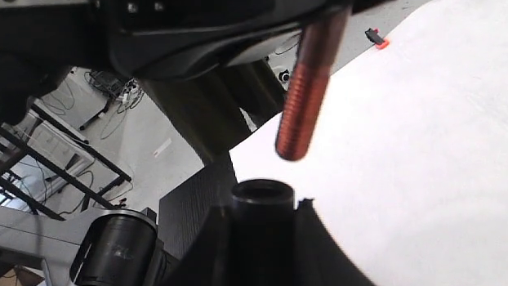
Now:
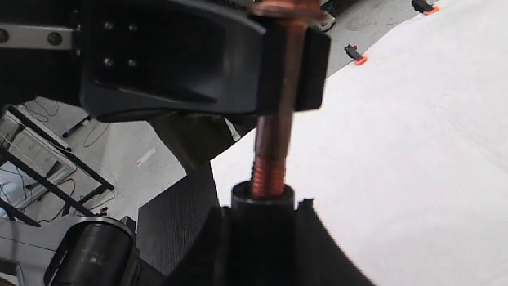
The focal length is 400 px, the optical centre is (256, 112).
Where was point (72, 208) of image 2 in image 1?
[91, 200]
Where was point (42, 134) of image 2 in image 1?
[60, 127]
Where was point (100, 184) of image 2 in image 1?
[118, 175]
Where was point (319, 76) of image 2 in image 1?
moved
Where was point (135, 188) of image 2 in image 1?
[152, 179]
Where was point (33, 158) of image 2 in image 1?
[52, 150]
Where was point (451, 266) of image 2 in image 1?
[488, 256]
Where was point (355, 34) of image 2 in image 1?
[370, 19]
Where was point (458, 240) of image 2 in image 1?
[495, 229]
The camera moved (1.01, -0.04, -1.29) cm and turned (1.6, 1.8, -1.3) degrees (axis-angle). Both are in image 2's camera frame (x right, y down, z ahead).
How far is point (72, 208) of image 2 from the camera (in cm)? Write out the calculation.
Match in image 1: (91, 200)
Lens distortion: small
With the camera's turn undone = (91, 200) rotated by (-1.6, -1.8, 1.3) degrees = (73, 209)
Disparity in x = 73 - 72 = 1 px, too small to triangulate
Depth ≈ 266.7 cm
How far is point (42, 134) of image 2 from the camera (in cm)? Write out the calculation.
Match in image 1: (60, 127)
Lens distortion: small
With the camera's turn undone = (60, 127) rotated by (-1.6, -1.8, 1.3) degrees = (43, 134)
Disparity in x = 43 - 42 = 1 px, too small to triangulate
Depth ≈ 296.7 cm
